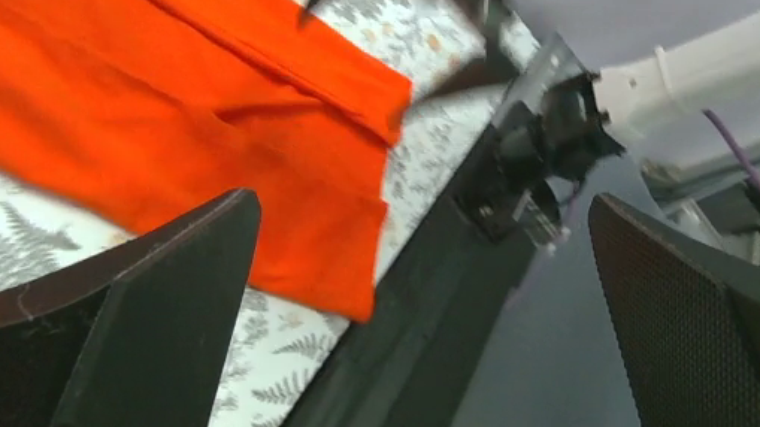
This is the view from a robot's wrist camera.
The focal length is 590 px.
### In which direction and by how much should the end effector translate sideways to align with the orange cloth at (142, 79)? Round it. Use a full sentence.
Measured left/right from the fingertips, the orange cloth sits 20 cm to the left.

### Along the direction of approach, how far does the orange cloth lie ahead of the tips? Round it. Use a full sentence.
Counting only the direction the gripper points, the orange cloth is ahead of the jaw tips by 20 cm.

